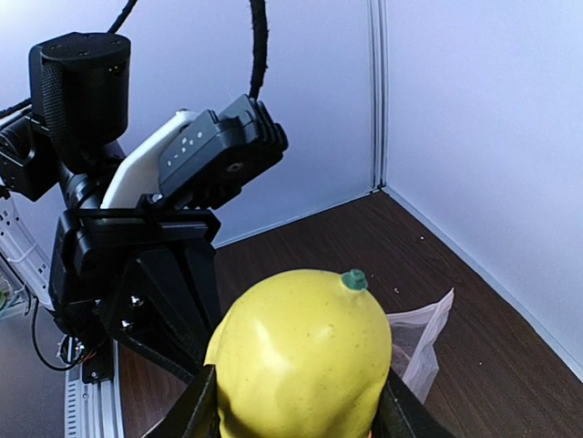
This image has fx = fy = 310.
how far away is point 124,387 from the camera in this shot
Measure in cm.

42.4 centimeters

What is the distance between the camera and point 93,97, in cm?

13.3 centimeters

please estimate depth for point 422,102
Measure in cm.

59.4 centimeters

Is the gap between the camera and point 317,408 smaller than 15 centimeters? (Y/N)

Y

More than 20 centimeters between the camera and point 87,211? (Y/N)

N

